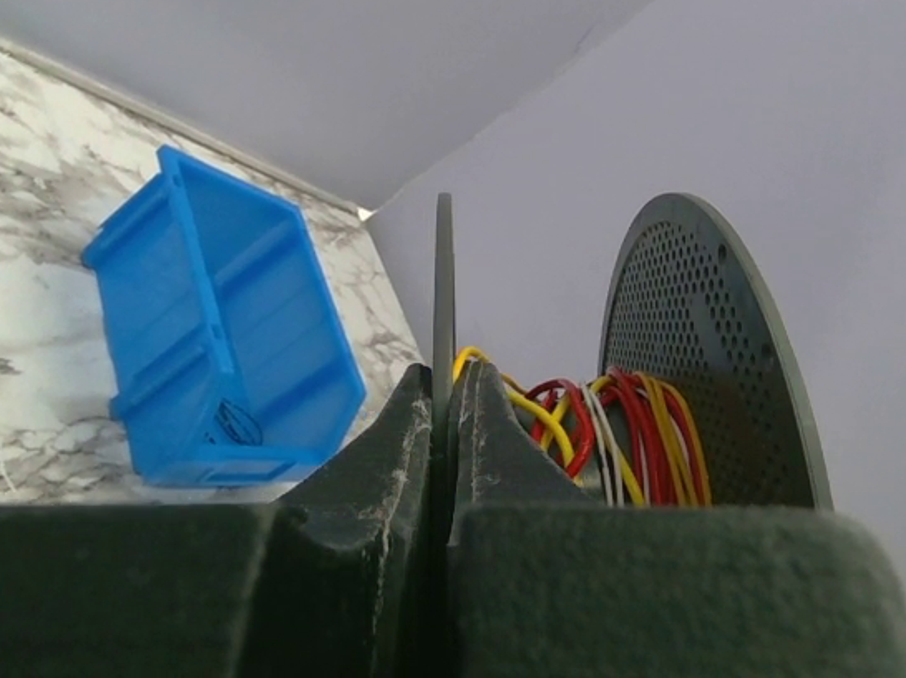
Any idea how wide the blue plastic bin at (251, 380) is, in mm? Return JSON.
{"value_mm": 179}

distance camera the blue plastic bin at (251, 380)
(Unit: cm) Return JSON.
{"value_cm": 63.5}

